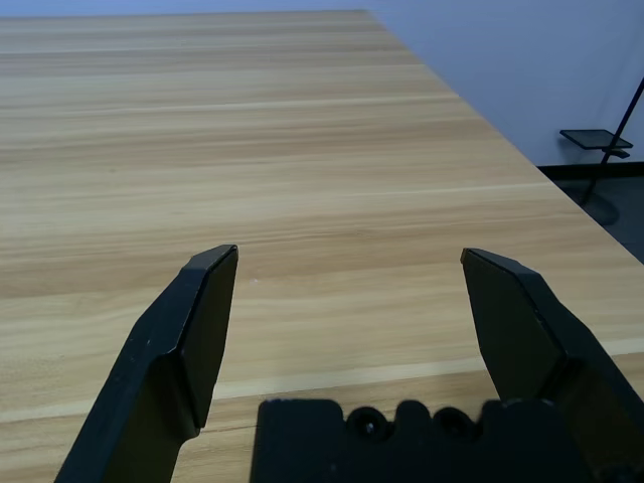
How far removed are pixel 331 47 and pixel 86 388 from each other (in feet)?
2.277

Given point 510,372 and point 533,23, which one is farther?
point 533,23

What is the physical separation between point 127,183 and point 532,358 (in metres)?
0.370

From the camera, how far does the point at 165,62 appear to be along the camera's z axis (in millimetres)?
680

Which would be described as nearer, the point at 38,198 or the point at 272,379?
the point at 272,379

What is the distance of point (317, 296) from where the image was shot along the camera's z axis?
0.246 meters

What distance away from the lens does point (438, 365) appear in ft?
0.664

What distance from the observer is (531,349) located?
8.9cm

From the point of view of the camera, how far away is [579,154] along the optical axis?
1.552 m

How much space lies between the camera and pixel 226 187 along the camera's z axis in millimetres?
355

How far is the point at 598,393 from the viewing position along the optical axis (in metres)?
0.074

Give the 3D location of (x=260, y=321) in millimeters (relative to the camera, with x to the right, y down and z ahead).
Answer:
(-32, 47, 231)

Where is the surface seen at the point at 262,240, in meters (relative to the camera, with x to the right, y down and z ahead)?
(-0.039, 0.000, 0.292)

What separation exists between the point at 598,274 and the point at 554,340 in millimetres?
220

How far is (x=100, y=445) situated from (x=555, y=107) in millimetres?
1685

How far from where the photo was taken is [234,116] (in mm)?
494

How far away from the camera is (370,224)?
302 mm

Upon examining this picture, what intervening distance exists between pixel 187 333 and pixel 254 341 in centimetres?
14.1

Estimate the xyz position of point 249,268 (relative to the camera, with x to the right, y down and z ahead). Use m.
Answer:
(-0.045, 0.019, 0.269)

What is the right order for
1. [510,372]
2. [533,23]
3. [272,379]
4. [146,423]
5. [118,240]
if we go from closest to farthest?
[146,423] → [510,372] → [272,379] → [118,240] → [533,23]

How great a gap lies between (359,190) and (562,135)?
4.844 ft

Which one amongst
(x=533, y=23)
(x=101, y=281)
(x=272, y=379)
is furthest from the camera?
(x=533, y=23)
